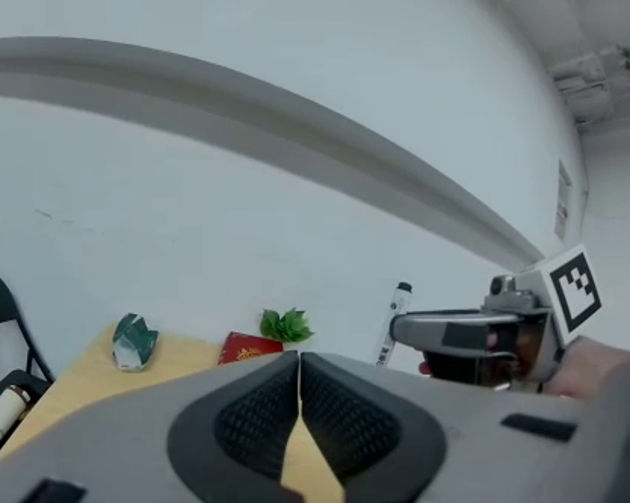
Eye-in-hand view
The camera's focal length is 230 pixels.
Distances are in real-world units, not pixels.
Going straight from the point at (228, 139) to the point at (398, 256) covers 73.2 cm.
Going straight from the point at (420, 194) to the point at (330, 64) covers 59.1 cm.
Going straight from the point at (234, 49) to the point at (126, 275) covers 70.9 cm.
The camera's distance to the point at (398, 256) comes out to 87.5 cm.
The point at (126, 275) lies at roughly 56.4 cm from the camera.
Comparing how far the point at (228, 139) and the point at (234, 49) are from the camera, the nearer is the point at (234, 49).
